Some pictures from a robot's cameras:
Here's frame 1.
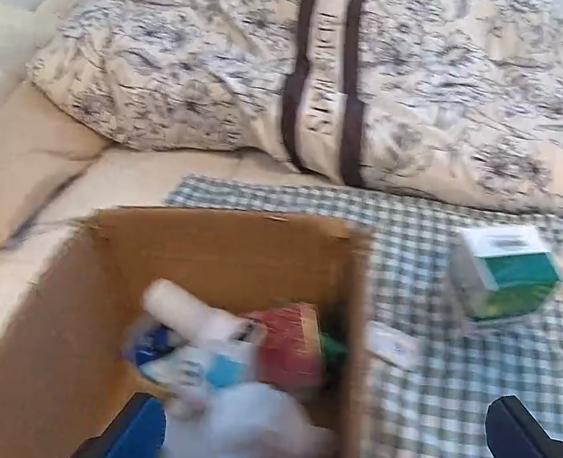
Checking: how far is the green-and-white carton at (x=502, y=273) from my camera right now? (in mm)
295 mm.

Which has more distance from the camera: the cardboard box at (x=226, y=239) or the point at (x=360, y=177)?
The point at (x=360, y=177).

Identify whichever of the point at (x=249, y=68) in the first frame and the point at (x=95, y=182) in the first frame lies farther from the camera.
The point at (x=95, y=182) in the first frame.

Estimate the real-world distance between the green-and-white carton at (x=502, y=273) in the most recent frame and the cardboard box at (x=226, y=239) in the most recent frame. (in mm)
230 mm.

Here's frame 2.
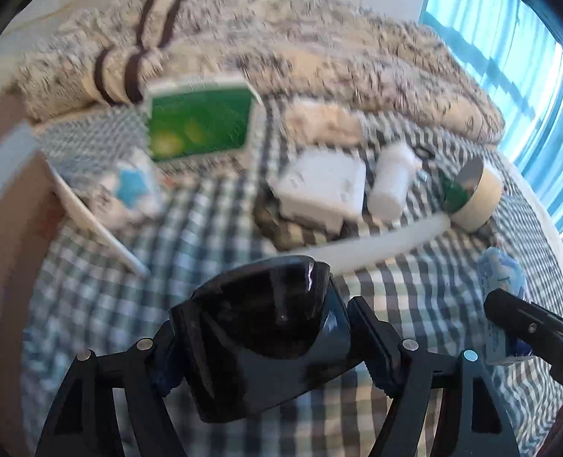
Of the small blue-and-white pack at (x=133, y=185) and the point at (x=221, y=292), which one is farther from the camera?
The small blue-and-white pack at (x=133, y=185).

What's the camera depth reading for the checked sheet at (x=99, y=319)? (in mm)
105 mm.

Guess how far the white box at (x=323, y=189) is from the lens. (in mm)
154 mm.

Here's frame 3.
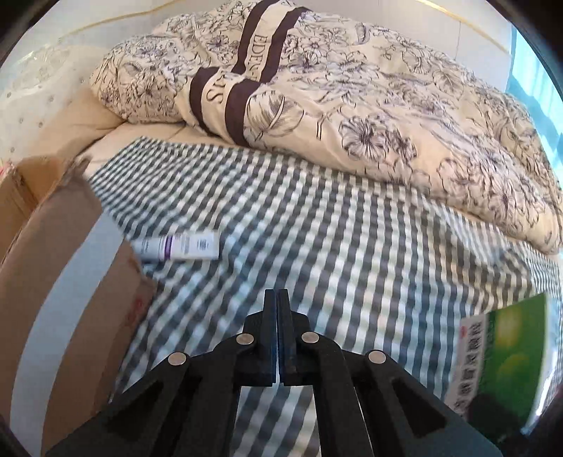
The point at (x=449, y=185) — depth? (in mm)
231 mm.

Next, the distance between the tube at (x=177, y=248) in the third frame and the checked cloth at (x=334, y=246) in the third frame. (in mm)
162 mm.

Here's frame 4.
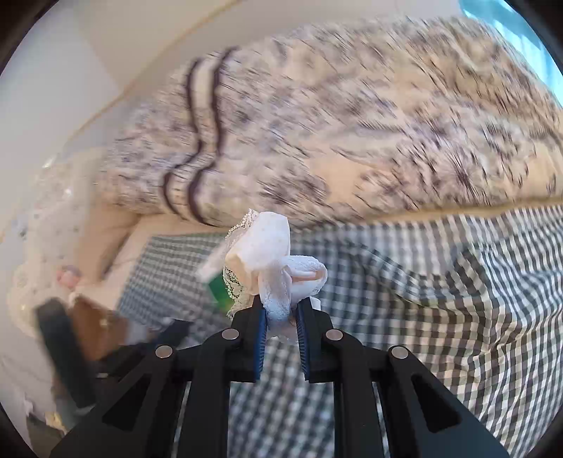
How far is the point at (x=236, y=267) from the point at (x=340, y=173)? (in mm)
227 mm.

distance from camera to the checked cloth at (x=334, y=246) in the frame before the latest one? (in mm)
217 mm.

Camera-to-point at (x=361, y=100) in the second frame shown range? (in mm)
329 mm.

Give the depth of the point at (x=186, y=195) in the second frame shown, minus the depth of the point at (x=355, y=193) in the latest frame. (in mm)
-98 mm.

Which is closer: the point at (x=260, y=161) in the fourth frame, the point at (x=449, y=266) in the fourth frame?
The point at (x=449, y=266) in the fourth frame.

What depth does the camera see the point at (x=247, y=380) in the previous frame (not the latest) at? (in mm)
64 mm.

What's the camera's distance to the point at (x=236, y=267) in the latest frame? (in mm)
110 mm.

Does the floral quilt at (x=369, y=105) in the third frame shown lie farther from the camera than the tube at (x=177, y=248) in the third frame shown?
Yes.

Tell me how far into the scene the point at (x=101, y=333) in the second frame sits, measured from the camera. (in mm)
101 mm.

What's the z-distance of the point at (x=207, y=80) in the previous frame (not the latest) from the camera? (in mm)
285 mm.

